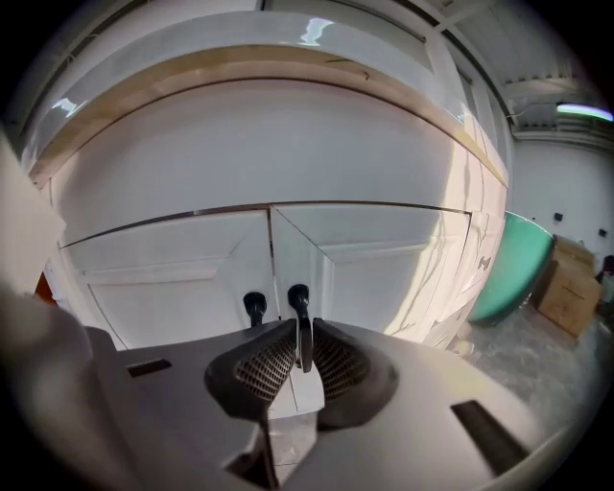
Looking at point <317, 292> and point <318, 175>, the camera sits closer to point <318, 175>.
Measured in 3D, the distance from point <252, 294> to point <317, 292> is 5.5 cm.
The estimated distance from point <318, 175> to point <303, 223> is 3.3 cm.
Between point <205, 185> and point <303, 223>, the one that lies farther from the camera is point <303, 223>.
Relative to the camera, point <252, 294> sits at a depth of 11.3 cm.
